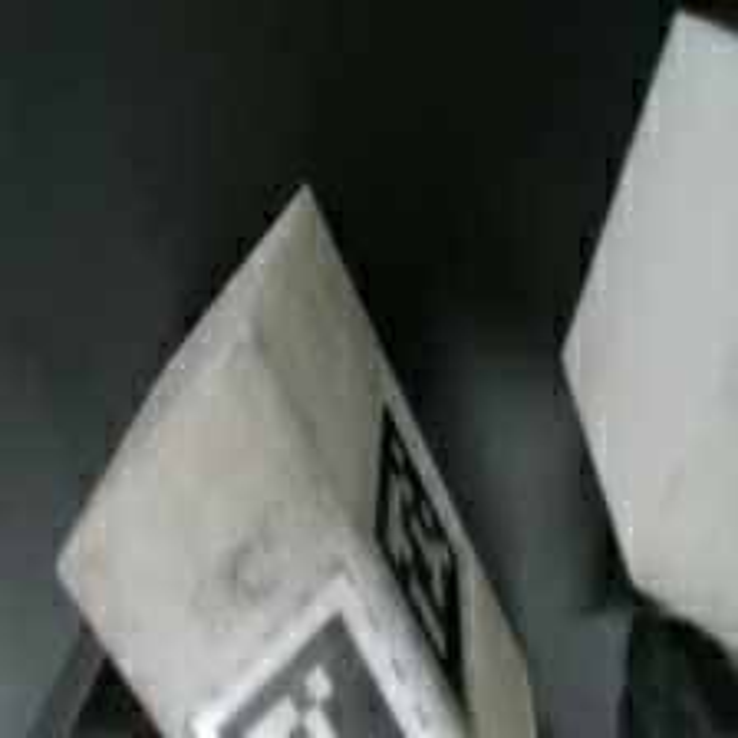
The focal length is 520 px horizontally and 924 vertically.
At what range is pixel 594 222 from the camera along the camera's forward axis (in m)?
0.077

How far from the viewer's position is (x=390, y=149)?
0.077 m

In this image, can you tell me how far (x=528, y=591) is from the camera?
95mm

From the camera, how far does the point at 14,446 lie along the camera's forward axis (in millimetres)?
95

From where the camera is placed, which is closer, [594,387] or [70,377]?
[594,387]

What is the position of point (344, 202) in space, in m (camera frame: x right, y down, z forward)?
(-0.005, -0.014, 0.079)

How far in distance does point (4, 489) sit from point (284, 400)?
7.8 centimetres

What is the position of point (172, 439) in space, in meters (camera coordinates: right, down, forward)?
(-0.020, 0.004, 0.051)

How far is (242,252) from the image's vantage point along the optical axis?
0.082m

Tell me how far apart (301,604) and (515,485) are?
0.154ft

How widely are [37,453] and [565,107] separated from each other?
9.6 cm

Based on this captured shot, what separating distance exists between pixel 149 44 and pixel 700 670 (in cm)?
9.0

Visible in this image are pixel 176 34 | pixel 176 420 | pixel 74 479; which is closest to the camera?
pixel 176 420

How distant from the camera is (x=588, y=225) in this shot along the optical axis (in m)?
0.077

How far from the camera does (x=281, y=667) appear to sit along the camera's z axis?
0.190 ft

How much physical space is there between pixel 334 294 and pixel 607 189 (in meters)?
0.040

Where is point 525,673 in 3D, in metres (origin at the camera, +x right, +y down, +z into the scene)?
(0.027, 0.031, 0.093)

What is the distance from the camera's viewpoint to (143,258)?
0.276 feet

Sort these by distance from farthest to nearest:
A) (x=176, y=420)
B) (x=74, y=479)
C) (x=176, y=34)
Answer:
(x=74, y=479) → (x=176, y=34) → (x=176, y=420)

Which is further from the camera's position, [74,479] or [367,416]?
[74,479]

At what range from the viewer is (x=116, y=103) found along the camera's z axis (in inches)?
3.09

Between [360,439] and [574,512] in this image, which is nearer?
[360,439]
